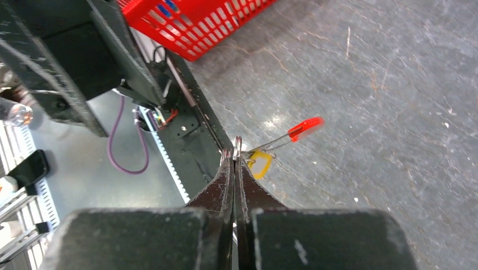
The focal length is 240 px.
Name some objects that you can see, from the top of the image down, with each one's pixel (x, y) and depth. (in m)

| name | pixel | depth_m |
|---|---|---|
| red plastic basket | [189, 28] | 0.457 |
| black smartphone | [34, 167] | 0.648 |

